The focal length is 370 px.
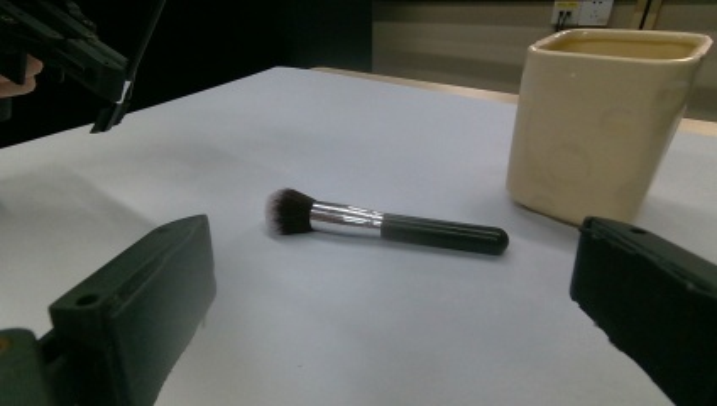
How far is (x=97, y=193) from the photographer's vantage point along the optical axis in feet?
1.107

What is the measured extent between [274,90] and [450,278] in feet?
1.495

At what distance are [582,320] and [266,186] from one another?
250 mm

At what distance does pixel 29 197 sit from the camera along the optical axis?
13.43 inches

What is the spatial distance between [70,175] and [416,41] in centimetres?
153.2

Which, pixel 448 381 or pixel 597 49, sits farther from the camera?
pixel 597 49

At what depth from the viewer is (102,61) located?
23.3 centimetres

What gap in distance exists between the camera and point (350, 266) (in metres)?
0.231

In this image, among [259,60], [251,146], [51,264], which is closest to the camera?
[51,264]

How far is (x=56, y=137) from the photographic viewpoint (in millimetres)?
474

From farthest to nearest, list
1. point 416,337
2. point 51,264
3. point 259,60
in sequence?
point 259,60
point 51,264
point 416,337

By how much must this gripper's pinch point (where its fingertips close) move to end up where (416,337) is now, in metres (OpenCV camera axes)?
(0.021, 0.062, 0.073)

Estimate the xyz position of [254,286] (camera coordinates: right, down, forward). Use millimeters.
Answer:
(-63, 52, 223)

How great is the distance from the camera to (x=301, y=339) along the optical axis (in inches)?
7.45

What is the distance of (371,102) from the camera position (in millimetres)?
490

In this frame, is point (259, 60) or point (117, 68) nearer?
point (117, 68)

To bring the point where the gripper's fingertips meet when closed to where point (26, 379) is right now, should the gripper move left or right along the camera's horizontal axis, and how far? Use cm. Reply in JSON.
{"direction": "left", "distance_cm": 5.0}

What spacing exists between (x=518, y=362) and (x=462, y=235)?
0.081 m

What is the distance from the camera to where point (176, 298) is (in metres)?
0.072

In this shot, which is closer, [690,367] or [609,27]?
[690,367]

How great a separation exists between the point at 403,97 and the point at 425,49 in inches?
50.03

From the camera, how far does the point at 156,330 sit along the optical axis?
66mm

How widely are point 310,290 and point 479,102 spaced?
0.351 m

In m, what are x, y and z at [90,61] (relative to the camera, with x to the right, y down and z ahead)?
(-0.171, -0.089, 0.232)

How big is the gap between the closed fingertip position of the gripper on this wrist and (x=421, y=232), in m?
0.128

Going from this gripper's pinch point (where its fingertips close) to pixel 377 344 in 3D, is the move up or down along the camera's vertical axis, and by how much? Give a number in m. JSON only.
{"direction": "down", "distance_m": 0.065}

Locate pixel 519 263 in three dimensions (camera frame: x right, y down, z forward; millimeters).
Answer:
(98, 37, 222)
